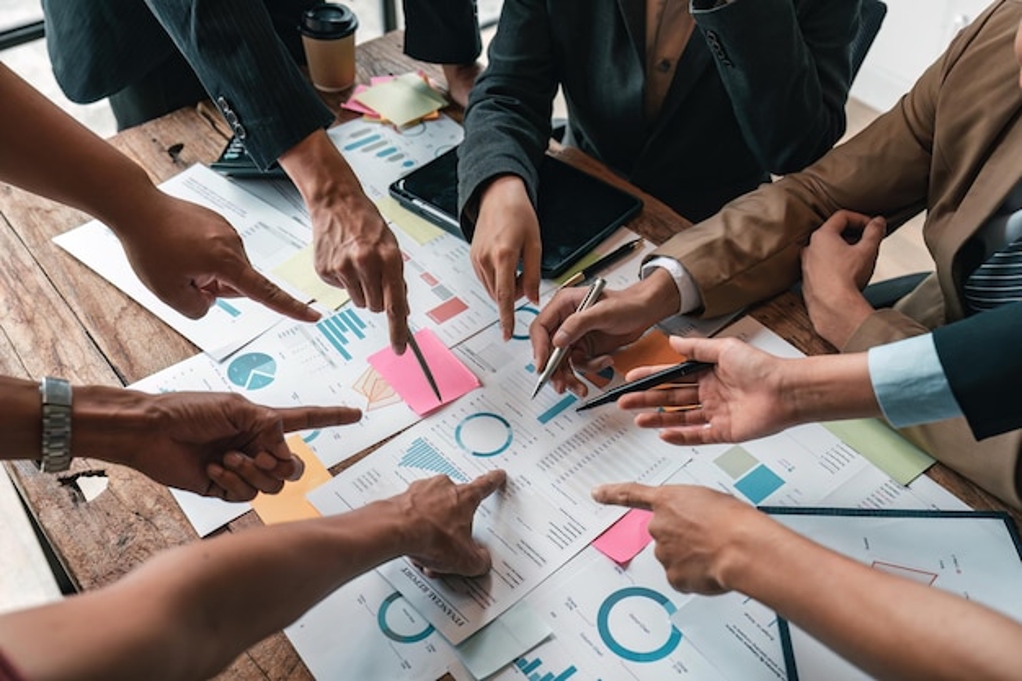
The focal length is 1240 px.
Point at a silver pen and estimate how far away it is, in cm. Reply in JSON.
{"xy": [564, 351], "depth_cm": 103.7}
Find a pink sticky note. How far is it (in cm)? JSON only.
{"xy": [417, 379], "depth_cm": 104.7}
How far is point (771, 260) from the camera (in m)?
1.105
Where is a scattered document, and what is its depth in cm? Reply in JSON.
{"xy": [224, 312], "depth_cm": 110.2}
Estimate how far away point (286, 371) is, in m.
1.053
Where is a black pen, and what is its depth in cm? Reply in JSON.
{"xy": [647, 382], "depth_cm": 101.3}
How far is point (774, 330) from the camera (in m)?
1.093
